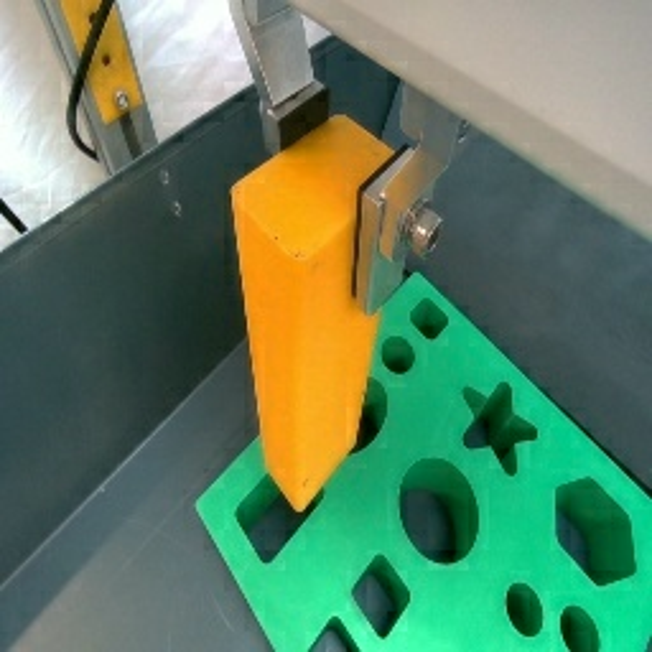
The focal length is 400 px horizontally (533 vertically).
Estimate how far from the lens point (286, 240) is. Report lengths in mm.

114 mm

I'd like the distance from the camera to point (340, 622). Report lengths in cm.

23.6 cm

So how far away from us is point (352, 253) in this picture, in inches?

5.0 in

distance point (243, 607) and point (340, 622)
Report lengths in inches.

3.1 in

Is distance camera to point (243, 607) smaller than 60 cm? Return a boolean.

True

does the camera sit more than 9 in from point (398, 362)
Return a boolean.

True

